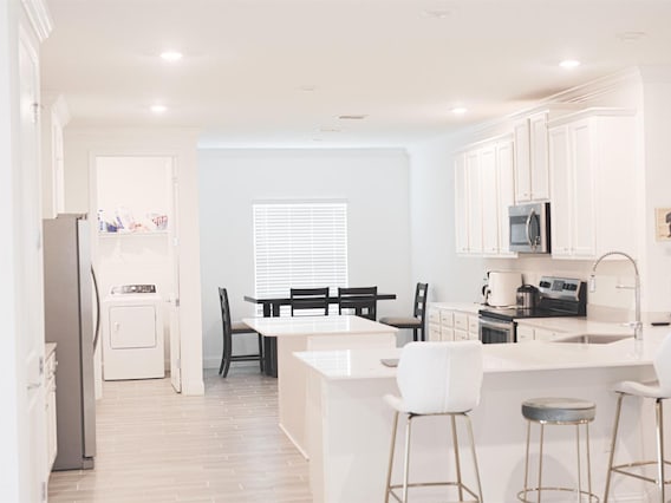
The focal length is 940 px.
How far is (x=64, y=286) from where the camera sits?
20.4 feet

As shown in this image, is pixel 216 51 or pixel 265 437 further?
pixel 265 437

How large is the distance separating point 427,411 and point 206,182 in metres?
7.44

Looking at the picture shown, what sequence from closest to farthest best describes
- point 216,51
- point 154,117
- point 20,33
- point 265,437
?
point 20,33 → point 216,51 → point 265,437 → point 154,117

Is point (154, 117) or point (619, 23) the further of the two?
point (154, 117)

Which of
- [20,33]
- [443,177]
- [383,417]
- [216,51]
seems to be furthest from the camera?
[443,177]

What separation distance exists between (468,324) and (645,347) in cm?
331

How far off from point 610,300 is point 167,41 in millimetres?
3682

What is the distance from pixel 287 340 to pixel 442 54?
2.47 metres

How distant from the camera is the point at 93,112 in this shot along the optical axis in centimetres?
807

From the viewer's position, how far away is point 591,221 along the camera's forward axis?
21.2ft

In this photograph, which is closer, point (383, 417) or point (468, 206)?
point (383, 417)

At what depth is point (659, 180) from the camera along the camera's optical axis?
6450 millimetres

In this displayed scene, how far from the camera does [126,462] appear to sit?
21.2 feet

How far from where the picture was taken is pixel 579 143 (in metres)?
6.58

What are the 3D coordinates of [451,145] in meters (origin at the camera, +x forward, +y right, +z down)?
(10.09, 1.25, -1.14)

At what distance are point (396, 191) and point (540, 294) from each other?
13.4ft

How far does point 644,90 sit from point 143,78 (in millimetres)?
3427

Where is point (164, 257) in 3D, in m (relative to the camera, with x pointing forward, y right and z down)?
(11.19, -2.03, 0.08)

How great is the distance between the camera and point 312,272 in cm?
1154

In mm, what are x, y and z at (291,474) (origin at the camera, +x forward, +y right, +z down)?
(5987, -282, 1419)

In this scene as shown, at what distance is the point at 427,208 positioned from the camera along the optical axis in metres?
11.0

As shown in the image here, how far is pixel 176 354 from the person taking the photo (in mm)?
9510
